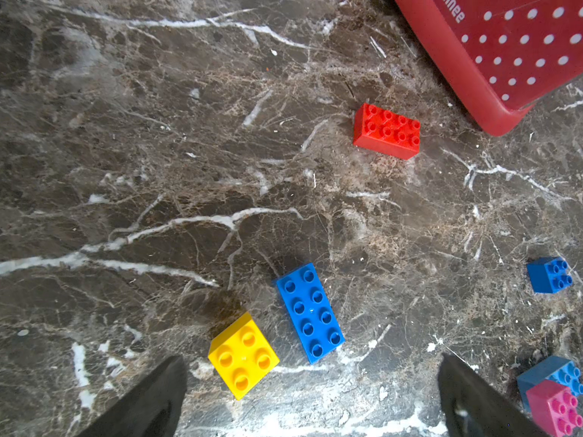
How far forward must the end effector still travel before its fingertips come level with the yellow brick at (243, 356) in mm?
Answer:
43 millimeters
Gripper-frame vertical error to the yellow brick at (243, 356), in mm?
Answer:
Down 48 millimeters
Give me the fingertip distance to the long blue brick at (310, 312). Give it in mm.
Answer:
97 millimeters
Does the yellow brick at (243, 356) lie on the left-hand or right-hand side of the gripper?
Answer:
Left
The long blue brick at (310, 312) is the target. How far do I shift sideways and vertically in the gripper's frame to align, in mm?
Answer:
Left 2 millimeters, down 52 millimeters
